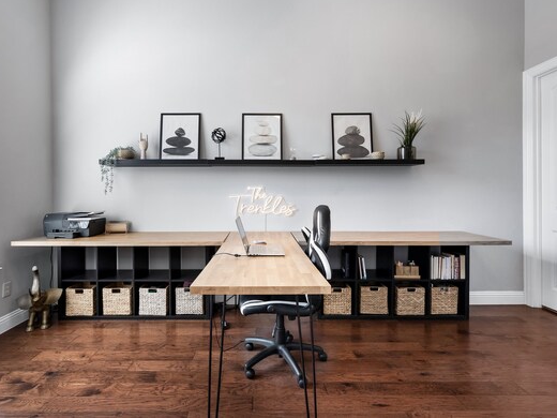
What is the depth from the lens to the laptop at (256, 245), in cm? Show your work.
Edge pixels: (234, 219), (283, 256)
Actual size parallel to the image plane ≈ 39.2 cm
Size in pixels = √((283 - 234)² + (256 - 219)²) = 61 px
Focal length ≈ 340 px
Depth = focal length × actual size / size in pixels = 340 × 39.2 / 61 = 218.5 cm
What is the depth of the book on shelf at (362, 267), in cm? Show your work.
Edge pixels: (361, 255), (363, 279)
Actual size parallel to the image plane ≈ 22.1 cm
Size in pixels = √((363 - 361)² + (279 - 255)²) = 24 px
Depth = focal length × actual size / size in pixels = 340 × 22.1 / 24 = 313.1 cm
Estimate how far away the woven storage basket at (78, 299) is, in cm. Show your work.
Edge pixels: (80, 283), (80, 317)
Actual size parallel to the image plane ≈ 30.6 cm
Size in pixels = 317 - 283 = 34 px
Depth = focal length × actual size / size in pixels = 340 × 30.6 / 34 = 306.0 cm
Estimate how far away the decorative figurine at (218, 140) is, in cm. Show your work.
Edge pixels: (218, 127), (218, 160)
Actual size parallel to the image plane ≈ 32.5 cm
Size in pixels = 160 - 127 = 33 px
Depth = focal length × actual size / size in pixels = 340 × 32.5 / 33 = 334.8 cm
